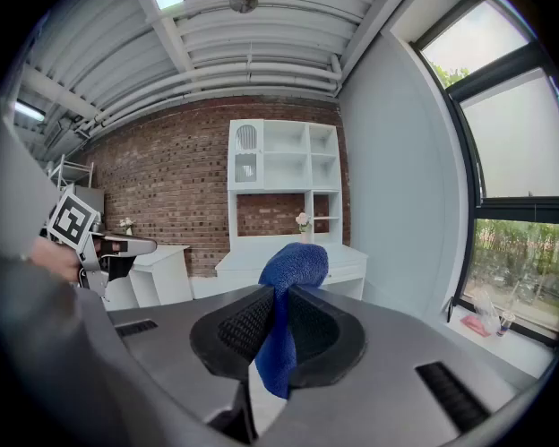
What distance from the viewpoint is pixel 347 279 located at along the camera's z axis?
0.841 metres

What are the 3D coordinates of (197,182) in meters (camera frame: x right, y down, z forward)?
(-0.891, -0.442, 1.309)

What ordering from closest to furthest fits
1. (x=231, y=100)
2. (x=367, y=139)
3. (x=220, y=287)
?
(x=220, y=287), (x=367, y=139), (x=231, y=100)

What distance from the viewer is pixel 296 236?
1.373 meters

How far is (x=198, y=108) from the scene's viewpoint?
1.229m

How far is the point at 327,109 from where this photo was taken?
1368 mm

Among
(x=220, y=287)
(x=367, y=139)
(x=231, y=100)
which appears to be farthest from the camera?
(x=231, y=100)

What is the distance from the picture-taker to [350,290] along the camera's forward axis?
96.7cm

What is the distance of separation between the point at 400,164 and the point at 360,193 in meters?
0.556

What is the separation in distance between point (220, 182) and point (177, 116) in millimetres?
1155

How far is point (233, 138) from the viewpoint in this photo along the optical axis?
1.009 m

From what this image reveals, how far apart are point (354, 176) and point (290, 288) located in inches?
63.85

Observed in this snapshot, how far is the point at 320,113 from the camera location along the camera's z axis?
4.476 ft

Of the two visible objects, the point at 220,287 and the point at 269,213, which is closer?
the point at 220,287

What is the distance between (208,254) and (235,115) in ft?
5.347

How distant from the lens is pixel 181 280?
1.145 metres

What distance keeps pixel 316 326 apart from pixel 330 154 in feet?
4.753

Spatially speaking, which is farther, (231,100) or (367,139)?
(231,100)

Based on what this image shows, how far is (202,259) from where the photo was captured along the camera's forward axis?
1372 millimetres

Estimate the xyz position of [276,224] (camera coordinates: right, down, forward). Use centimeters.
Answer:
(-3.3, 0.9, 142.8)

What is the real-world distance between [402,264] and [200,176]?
2.028m

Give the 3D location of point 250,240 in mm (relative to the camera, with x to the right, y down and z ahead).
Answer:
(-291, 171, 1335)
